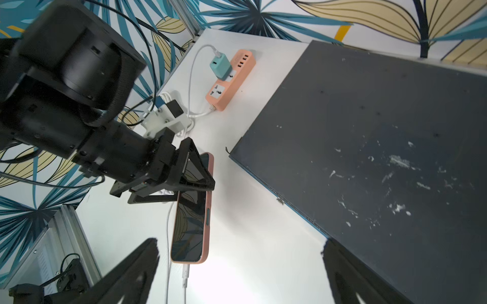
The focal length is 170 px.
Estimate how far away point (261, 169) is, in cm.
30.3
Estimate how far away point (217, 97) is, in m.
0.423
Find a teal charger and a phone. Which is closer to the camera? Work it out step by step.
Teal charger: pixel (220, 65), depth ~ 40.1 cm
Phone: pixel (190, 245), depth ~ 22.5 cm
Compare the depths: 22.5 < 40.1
Closer to the camera: phone
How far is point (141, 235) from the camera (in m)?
0.405
